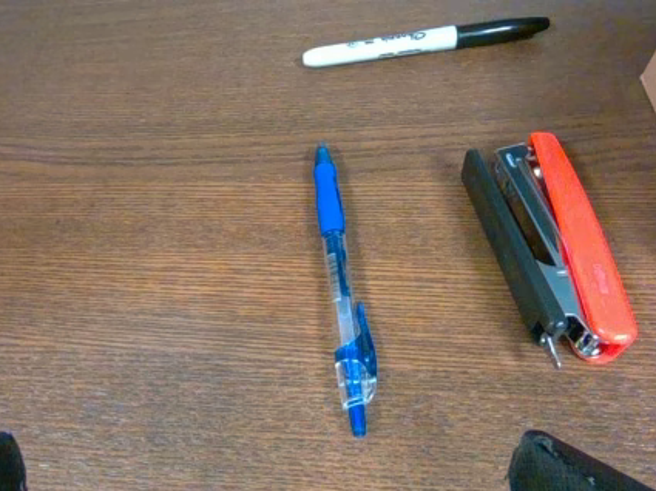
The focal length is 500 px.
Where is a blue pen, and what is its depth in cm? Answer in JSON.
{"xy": [355, 363], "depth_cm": 19.3}
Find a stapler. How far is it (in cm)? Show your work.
Pixel: (527, 193)
Endpoints: (507, 147), (601, 362)
Size in pixels = √((601 - 507)² + (362 - 147)²) = 235 px
Real size ≈ 10.1 cm
Depth = focal length × real size / size in pixels = 500 × 10.1 / 235 = 21.5 cm
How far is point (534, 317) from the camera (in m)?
0.187
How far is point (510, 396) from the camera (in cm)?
18.8
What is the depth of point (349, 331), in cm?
20.2
